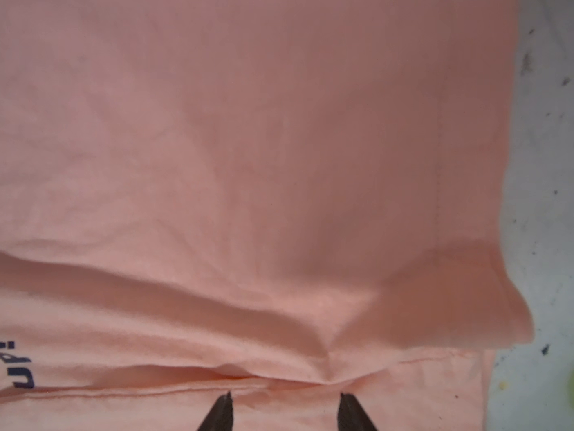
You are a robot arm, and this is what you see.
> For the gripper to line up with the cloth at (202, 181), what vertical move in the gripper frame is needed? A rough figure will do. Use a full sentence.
Viewed through the wrist-mounted camera, the cloth is displaced vertically from the gripper's boresight by 0.06 m up.
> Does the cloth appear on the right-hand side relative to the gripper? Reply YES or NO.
NO
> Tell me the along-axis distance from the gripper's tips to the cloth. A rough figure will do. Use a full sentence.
Ignoring sideways offset, the cloth is ahead of the fingertips along the gripper's pointing direction by 0.05 m.
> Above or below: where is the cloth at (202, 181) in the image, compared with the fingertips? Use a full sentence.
In the image, the cloth at (202, 181) is above the fingertips.
